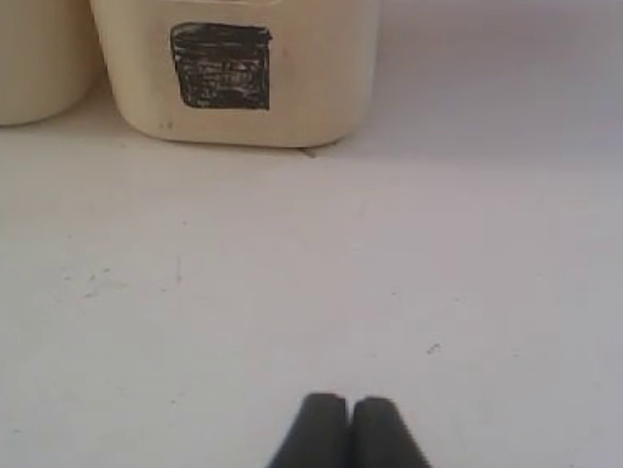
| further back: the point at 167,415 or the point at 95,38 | point at 95,38 |
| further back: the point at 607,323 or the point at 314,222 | point at 314,222 |
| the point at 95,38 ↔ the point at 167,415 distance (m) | 0.286 |
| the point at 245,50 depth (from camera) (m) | 0.441 |
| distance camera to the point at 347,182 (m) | 0.453 |
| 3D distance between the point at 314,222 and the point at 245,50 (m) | 0.102 |
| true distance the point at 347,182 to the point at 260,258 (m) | 0.081 |
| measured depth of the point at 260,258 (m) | 0.400 |
